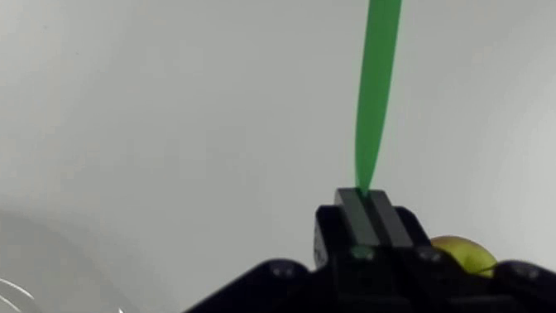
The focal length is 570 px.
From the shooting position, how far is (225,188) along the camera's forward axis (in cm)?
42.8

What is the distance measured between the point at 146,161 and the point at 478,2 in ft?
1.41

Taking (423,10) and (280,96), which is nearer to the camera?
(280,96)

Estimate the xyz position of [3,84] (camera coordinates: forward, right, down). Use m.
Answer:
(0.446, -0.221, -0.058)

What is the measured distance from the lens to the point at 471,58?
588 millimetres

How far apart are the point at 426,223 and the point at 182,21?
288 millimetres

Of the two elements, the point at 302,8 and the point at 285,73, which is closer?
the point at 285,73

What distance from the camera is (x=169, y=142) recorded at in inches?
17.48

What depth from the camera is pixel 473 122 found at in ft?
1.73

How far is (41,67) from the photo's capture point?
1.526 feet

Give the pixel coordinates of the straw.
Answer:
(383, 27)

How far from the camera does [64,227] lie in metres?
0.38

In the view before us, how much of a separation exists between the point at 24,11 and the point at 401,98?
0.35 meters

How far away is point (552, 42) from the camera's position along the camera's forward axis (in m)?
0.63

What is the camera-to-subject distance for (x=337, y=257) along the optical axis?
0.12 meters

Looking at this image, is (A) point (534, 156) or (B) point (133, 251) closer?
(B) point (133, 251)

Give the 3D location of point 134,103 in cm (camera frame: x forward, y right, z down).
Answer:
(46.1, -11.8, -4.3)

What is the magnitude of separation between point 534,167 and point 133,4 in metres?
0.40
